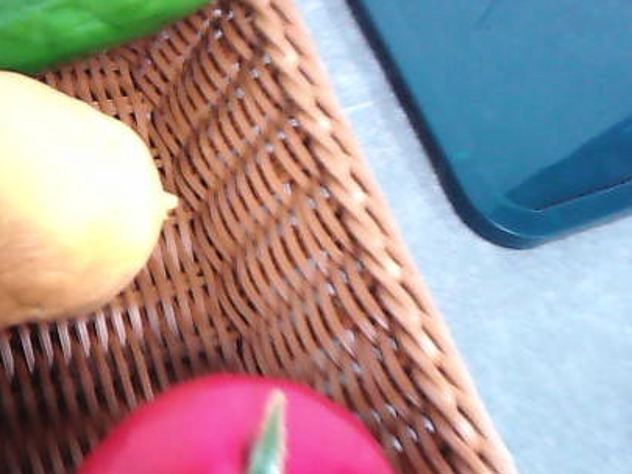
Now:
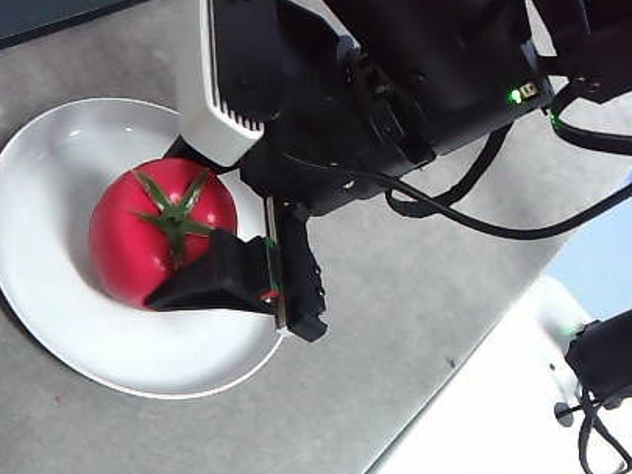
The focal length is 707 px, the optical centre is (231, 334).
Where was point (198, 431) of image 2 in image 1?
out of view
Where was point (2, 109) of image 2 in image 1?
out of view
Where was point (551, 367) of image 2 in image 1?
out of view
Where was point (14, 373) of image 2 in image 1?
out of view
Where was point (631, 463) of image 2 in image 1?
out of view
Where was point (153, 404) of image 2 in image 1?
out of view
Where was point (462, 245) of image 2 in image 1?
out of view
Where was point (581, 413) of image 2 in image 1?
out of view
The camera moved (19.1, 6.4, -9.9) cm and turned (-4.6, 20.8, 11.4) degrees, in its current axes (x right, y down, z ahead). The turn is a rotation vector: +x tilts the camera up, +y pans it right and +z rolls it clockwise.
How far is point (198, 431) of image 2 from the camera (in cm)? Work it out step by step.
Same point in image 1: out of view, so can't triangulate
Depth by eye: about 39.2 cm
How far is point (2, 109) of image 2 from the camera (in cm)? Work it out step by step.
Same point in image 1: out of view, so can't triangulate
Depth by eye: about 40.5 cm
